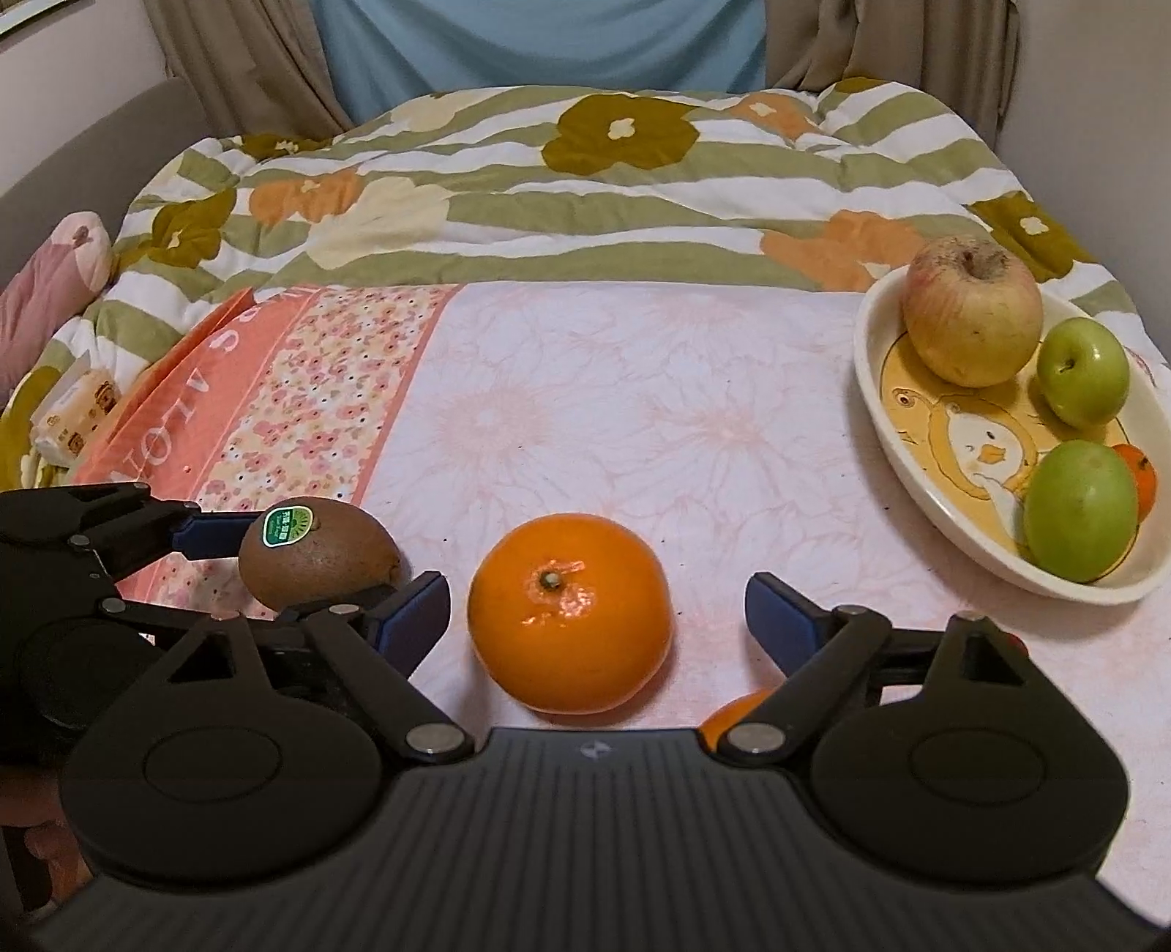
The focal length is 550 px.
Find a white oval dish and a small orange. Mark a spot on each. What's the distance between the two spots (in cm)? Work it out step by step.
White oval dish: pixel (945, 513), depth ≈ 15.4 cm
Small orange: pixel (571, 622), depth ≈ 13.7 cm
Difference across the image ≈ 12.5 cm
Depth difference = 15.4 − 13.7 = 1.7 cm
Total distance = √(difference across the image² + depth difference²) = √(12.5² + 1.7²) = 12.6 cm
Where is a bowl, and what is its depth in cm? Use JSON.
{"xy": [933, 425], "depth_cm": 20.9}
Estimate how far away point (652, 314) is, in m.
0.28
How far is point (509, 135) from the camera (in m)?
0.84
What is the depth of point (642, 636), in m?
0.14
